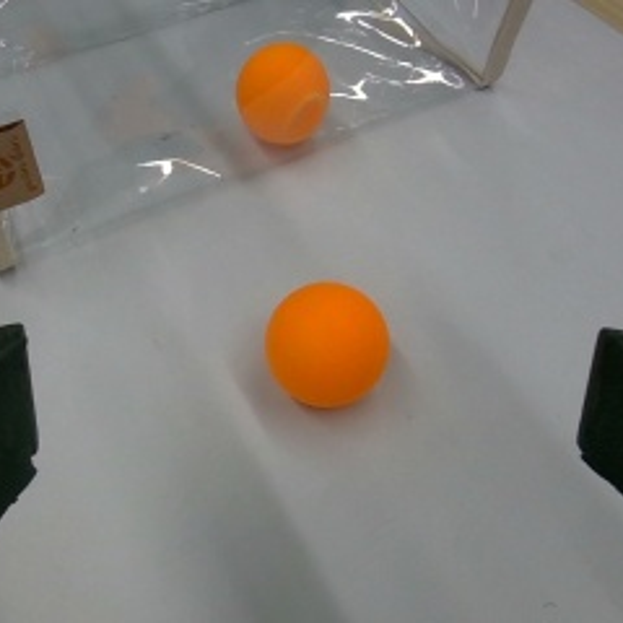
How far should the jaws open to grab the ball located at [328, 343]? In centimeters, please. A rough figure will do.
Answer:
4cm
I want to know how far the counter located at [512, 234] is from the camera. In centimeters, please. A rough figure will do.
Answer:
23cm
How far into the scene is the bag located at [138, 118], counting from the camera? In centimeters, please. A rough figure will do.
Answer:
27cm
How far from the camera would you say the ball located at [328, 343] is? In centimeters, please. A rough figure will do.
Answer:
17cm
